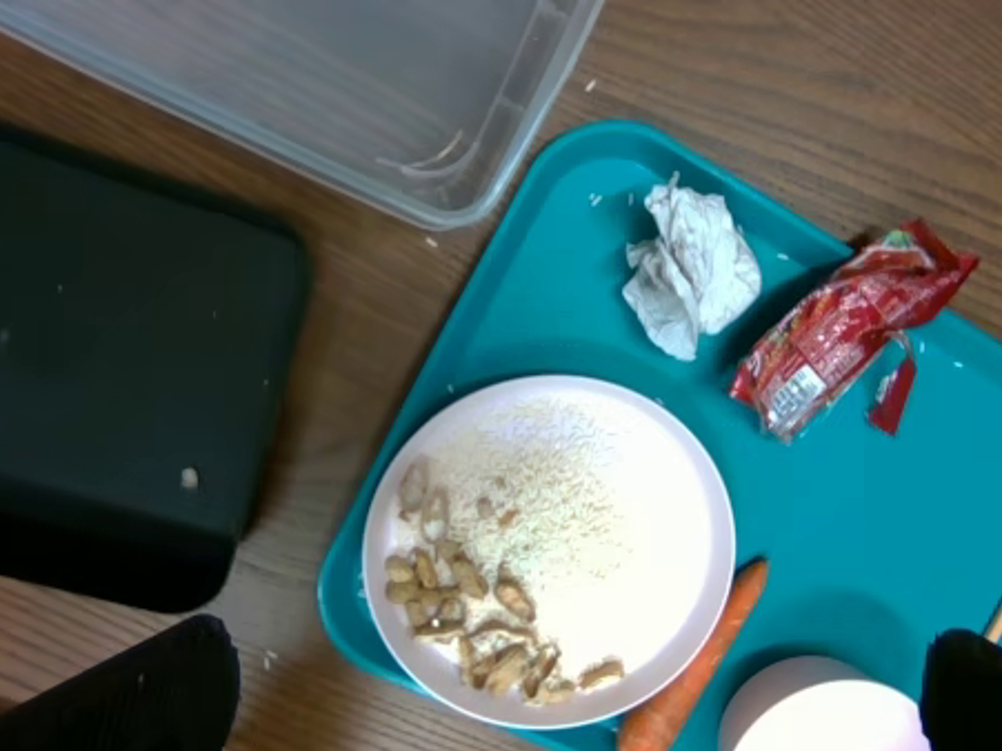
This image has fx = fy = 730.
Quick one: is the white bowl at (676, 476) under 0.11 m wide?
Options: No | Yes
No
Measure the width of the plate at (632, 445) from the image.
Options: 0.187 m | 0.089 m | 0.061 m | 0.129 m
0.187 m
how far away is the red wrapper at (887, 292) from the white bowl at (676, 476)
Options: 0.072 m | 0.138 m
0.138 m
